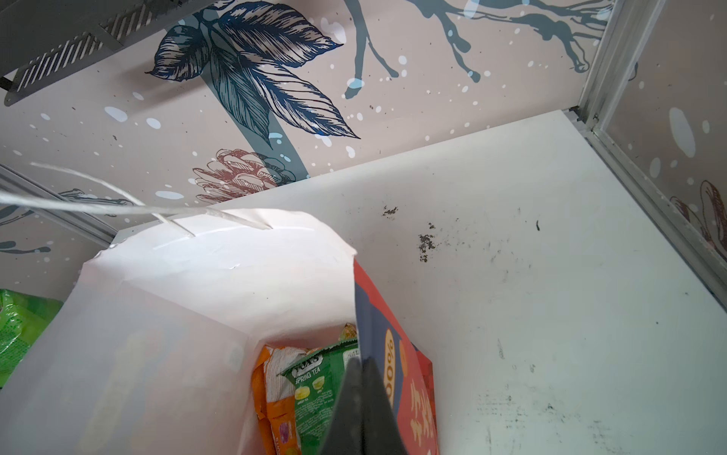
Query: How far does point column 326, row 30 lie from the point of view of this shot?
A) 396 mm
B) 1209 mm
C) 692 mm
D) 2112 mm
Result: A) 396 mm
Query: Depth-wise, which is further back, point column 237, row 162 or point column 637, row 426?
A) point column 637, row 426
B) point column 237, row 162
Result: B) point column 237, row 162
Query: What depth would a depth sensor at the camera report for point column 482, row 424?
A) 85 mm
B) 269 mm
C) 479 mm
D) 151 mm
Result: B) 269 mm
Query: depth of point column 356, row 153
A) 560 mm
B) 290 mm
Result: A) 560 mm
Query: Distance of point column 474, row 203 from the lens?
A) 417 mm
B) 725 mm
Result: A) 417 mm
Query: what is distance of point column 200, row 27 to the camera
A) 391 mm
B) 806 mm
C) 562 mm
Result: A) 391 mm
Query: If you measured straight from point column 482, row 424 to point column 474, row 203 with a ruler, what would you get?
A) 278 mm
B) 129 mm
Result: A) 278 mm
